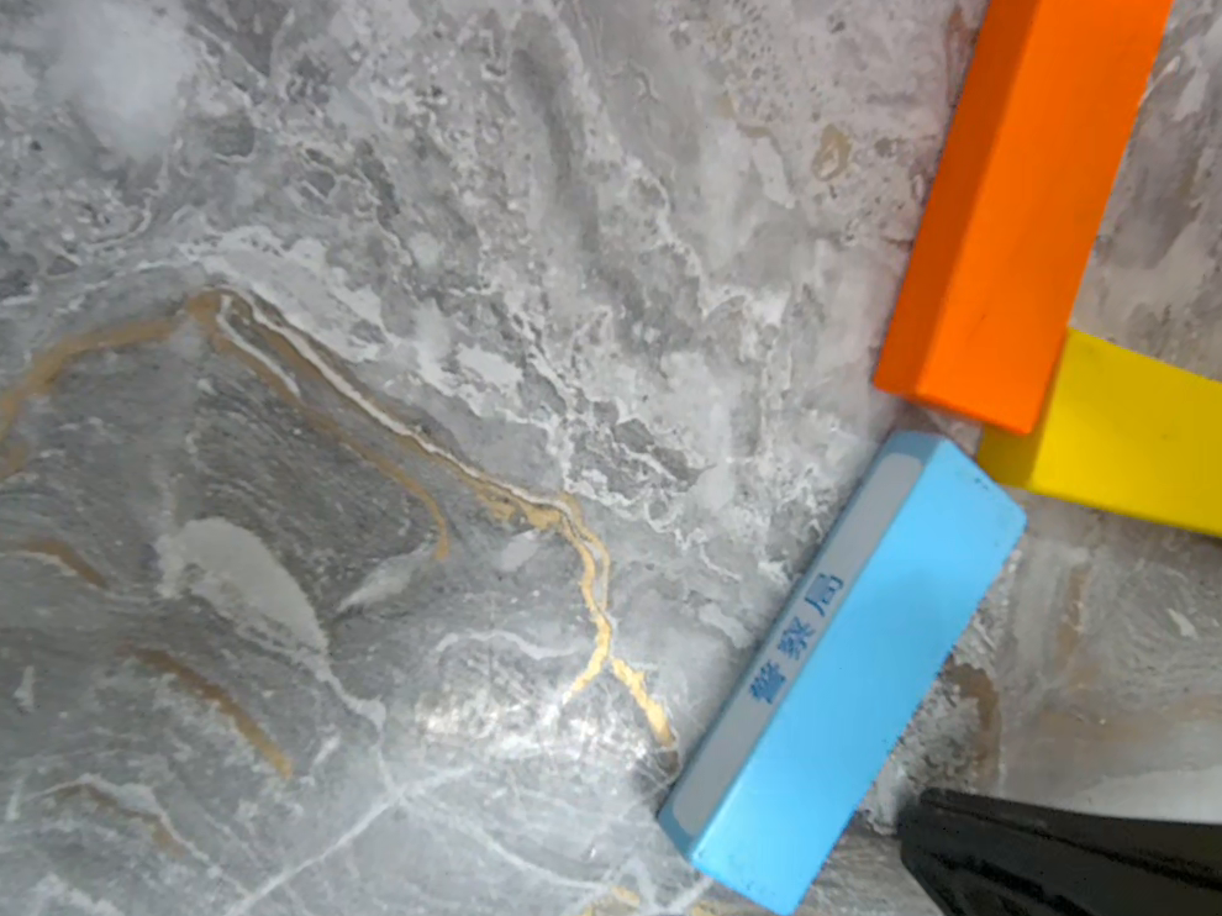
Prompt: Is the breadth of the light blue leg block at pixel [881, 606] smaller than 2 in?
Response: yes

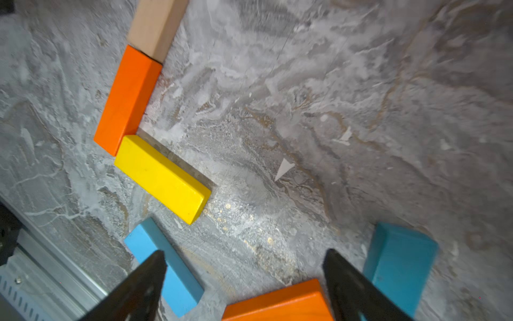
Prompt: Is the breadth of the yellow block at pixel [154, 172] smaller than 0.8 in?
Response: no

